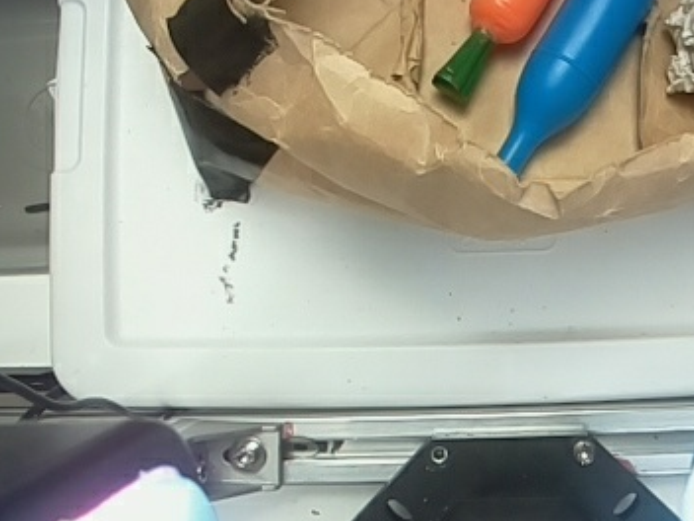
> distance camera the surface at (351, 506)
Maybe 29.0 centimetres.
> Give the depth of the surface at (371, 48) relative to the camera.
It's 29.3 centimetres away.
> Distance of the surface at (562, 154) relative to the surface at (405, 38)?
I'd say 8.8 centimetres.
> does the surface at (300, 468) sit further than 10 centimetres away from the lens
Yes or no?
Yes
